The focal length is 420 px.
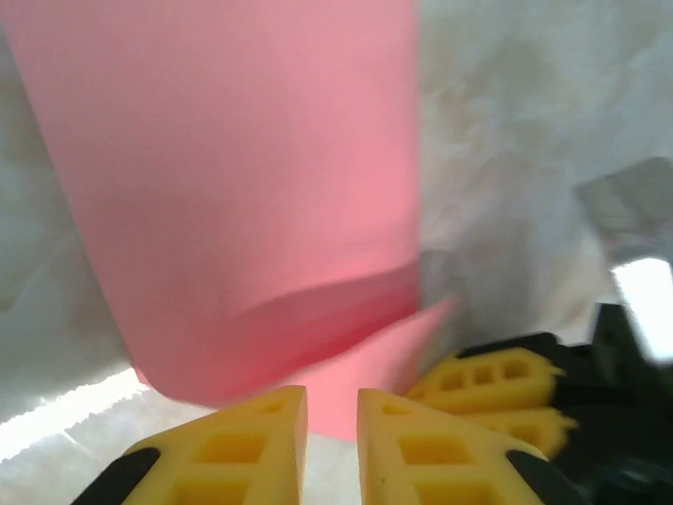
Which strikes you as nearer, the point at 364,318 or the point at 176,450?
the point at 176,450

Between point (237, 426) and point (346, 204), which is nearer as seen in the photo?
point (237, 426)

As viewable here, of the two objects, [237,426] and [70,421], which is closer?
[237,426]

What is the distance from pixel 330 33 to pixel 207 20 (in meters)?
0.033

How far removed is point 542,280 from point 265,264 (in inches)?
5.90

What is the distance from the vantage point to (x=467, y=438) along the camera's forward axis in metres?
0.069

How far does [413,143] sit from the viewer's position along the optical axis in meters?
0.134

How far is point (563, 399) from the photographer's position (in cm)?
12.8

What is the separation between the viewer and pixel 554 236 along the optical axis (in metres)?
0.197

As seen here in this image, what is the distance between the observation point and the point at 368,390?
88 mm

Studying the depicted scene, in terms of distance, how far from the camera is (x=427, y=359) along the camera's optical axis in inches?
6.60

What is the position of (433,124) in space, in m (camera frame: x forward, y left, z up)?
(0.137, -0.034, 0.043)

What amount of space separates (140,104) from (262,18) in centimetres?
3.6

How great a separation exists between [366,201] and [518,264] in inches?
3.79

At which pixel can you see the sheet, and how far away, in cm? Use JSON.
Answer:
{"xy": [242, 200], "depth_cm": 10.7}

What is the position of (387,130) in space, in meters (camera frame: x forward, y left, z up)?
(0.127, -0.018, 0.038)

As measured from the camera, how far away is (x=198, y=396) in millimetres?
115

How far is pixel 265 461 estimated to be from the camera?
0.061 meters
